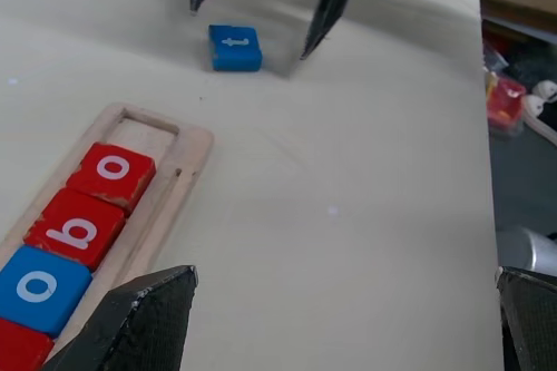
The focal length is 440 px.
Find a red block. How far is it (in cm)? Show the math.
Position in the image: (78, 226)
Edges: (42, 213), (113, 242)
Size in the image = sqrt((113 - 42)^2 + (242 - 213)^2) = 77 px
True size ≈ 3.4 cm
Distance = focal length * true size / size in the image = 440 * 3.4 / 77 = 19.4 cm
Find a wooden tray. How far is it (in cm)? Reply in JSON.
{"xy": [177, 147], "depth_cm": 23.0}
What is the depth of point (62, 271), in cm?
18.1
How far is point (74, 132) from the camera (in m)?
0.228
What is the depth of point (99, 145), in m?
0.216
